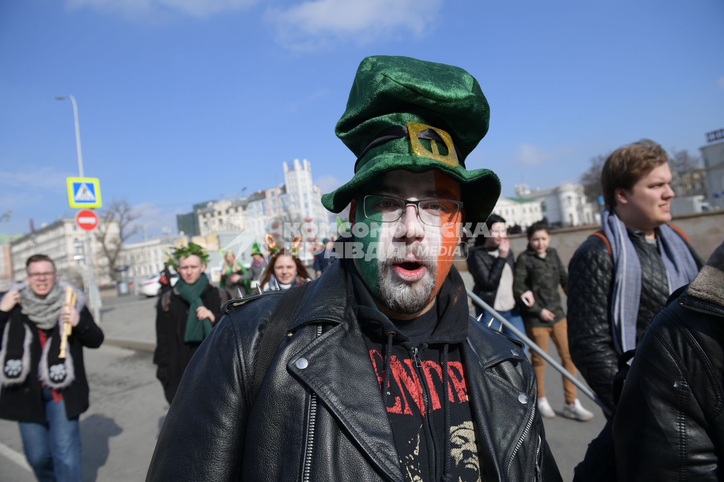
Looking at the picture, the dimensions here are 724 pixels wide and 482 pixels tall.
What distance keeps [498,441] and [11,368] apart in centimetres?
390

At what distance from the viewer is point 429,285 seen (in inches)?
58.6

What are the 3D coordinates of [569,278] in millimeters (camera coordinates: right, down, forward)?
(1135, 207, 2502)

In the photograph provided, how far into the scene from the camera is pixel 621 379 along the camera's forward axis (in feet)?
5.30

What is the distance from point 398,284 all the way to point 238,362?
53cm

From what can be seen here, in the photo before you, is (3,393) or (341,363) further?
(3,393)

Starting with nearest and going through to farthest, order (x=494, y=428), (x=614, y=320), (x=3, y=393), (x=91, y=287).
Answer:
1. (x=494, y=428)
2. (x=614, y=320)
3. (x=3, y=393)
4. (x=91, y=287)

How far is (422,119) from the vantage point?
4.91 ft

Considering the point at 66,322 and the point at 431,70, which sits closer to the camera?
the point at 431,70

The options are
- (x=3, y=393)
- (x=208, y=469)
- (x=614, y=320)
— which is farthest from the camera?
(x=3, y=393)

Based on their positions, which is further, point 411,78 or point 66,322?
point 66,322

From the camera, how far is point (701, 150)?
232 feet

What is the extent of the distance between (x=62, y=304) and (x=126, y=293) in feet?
128

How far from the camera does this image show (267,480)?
3.72 ft

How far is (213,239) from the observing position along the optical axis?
1885 inches

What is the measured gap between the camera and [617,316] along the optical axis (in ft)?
7.29

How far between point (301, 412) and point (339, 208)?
0.73 meters

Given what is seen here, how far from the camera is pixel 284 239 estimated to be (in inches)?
245

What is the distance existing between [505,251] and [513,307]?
2.15 ft

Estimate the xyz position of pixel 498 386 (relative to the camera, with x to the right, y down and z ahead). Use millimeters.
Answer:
(442, 473, 1481)

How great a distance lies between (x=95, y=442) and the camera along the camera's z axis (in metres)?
5.29

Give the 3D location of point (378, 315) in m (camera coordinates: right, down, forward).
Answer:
(0.05, 0.22, 1.37)

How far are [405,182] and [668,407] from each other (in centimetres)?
100
